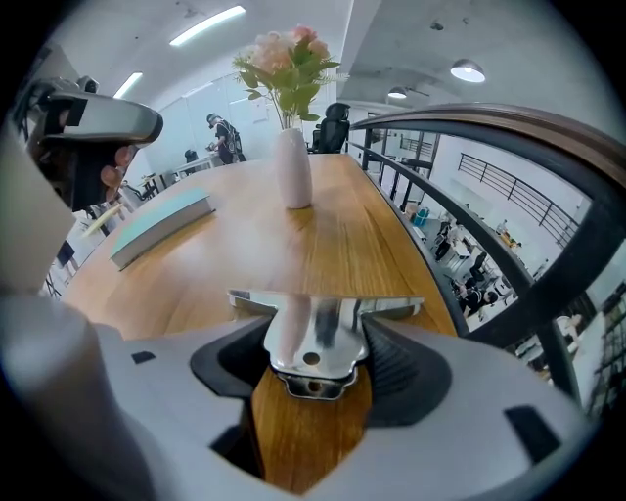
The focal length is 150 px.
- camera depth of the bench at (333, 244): 18 cm.
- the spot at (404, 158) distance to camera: 442 cm.
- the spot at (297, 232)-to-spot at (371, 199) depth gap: 7 cm.
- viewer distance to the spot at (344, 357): 7 cm.
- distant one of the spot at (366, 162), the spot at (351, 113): The spot at (351, 113).
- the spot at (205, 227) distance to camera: 23 cm.
